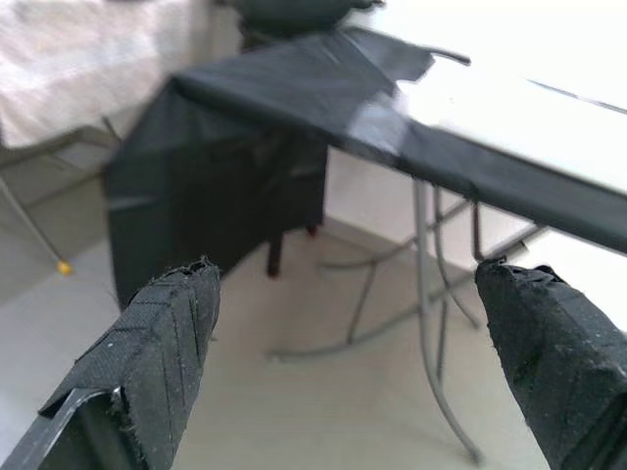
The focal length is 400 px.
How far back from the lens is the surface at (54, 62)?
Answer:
About 26 inches.
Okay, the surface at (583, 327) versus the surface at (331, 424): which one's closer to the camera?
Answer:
The surface at (583, 327).
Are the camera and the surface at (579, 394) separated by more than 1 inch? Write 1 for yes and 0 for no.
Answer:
1
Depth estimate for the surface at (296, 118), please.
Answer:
About 16 inches.
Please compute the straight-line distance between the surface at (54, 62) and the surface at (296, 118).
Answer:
About 21 inches.
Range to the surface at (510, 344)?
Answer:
About 3 inches.
